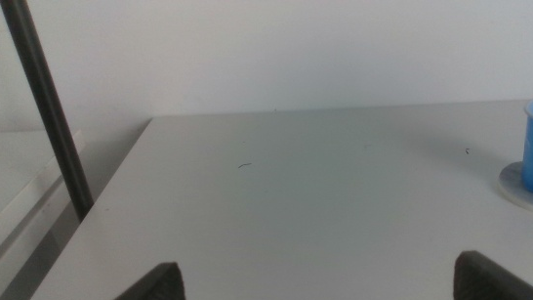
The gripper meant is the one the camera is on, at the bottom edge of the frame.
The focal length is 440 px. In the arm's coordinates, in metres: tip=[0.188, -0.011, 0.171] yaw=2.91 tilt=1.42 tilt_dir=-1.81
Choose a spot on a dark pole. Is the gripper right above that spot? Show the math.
Dark pole: pixel (50, 107)
Spot straight below the gripper: below the image
Offset right in the image ≈ -0.241 m
Offset up in the image ≈ 0.303 m
Image right, in the arm's axes = (cos(yaw), sin(yaw)) = (cos(2.91), sin(2.91)) = (-0.973, 0.230)
Image up, in the arm's axes = (-sin(yaw), cos(yaw)) = (-0.230, -0.973)
Move = offset right × image right + offset up × image up = -0.241 × (-0.973, 0.230) + 0.303 × (-0.230, -0.973) = (0.165, -0.350) m
Target = tip + move = (0.188, -0.011) + (0.165, -0.350) = (0.353, -0.361) m
Length of the move = √(0.165² + (-0.350)²) = 0.387 m
Lined up (within 0.02 m)? 0.387 ≥ 0.02, so no
